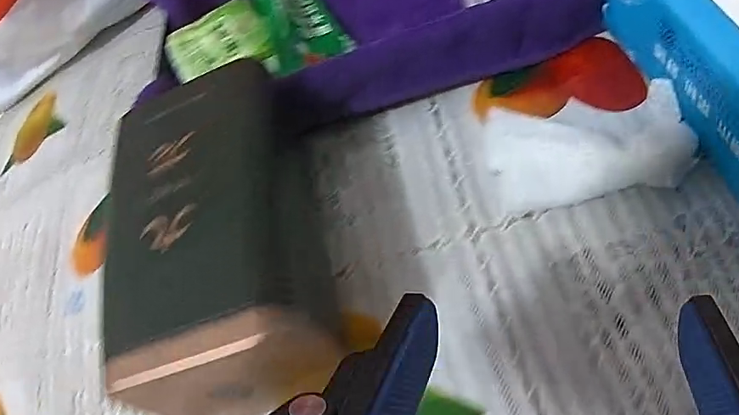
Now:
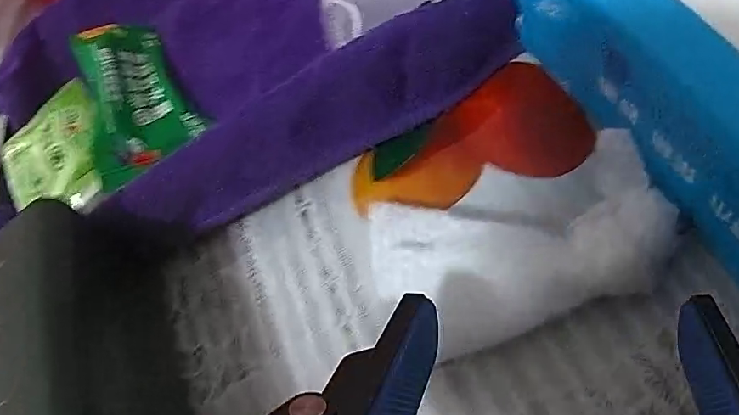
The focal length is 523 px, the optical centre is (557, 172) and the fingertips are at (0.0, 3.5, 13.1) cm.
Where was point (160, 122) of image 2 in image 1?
[322, 38]
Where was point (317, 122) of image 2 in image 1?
[455, 53]
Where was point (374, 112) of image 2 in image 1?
[495, 53]
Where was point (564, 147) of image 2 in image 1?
[626, 94]
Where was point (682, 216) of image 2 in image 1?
[699, 142]
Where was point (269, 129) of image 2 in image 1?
[422, 50]
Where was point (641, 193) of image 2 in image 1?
[674, 123]
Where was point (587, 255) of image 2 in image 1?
[633, 160]
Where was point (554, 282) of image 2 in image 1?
[609, 174]
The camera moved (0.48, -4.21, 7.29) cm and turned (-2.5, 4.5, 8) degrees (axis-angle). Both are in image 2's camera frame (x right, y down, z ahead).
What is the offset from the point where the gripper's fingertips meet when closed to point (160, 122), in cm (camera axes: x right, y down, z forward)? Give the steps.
Same point in image 1: (322, 38)
Lens distortion: too large to triangulate
Depth by eye ≈ 16.3 cm
Right of the camera ≈ -15.8 cm
Down from the camera ≈ -2.0 cm
From the fingertips = (right, down, depth) - fingertips = (-15.8, -2.0, 16.3) - (0.0, 3.5, 13.1) = (-15.8, -5.5, 3.2) cm
Would closing now pinch that exact spot? no
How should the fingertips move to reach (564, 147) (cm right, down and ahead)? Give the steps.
Same point in image 1: (626, 94)
Lens distortion: small
Without the rotation = (626, 94) rotated by (2.5, -4.5, -8) degrees = (572, 65)
Disparity in y = 65 - 147 = -82 px
Pixels from centre = 65 - 172 = -107 px
Depth = (focal length * move down - pixels from centre * move ahead) / disparity = (523 * (-4.21) - (-107) * 7.29) / (-82) = (-2201.83 - (-780.03)) / (-82) = -1421.8 / (-82) = 17.3 cm
Right of the camera = (x - centre x) * depth / focal length = (564 - 557) * 17.3 / 523 = 0.2 cm
Down from the camera = (y - centre y) * depth / focal length = (147 - 172) * 17.3 / 523 = -0.8 cm
From the fingertips = (right, down, depth) - fingertips = (0.2, -0.8, 17.3) - (0.0, 3.5, 13.1) = (0.2, -4.3, 4.2) cm
Would closing now pinch that exact spot? no
